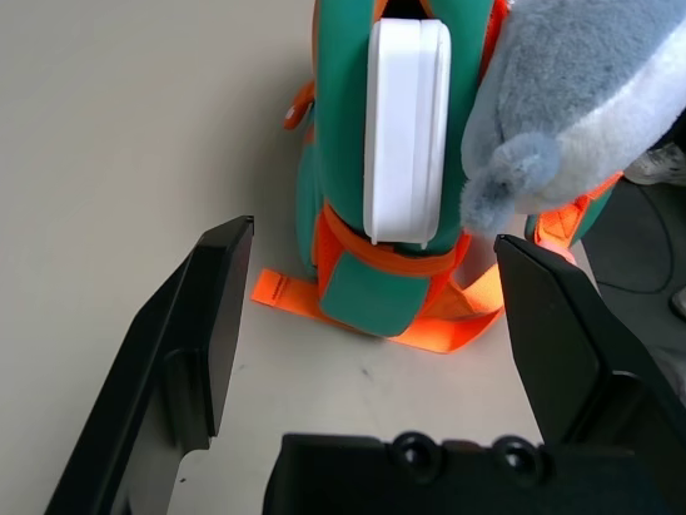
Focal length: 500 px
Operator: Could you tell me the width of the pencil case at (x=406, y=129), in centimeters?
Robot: Maybe 2.9 centimeters.
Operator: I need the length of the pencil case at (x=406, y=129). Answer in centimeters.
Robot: I'd say 8.5 centimeters.
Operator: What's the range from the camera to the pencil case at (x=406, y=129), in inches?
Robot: Looks like 7.2 inches.
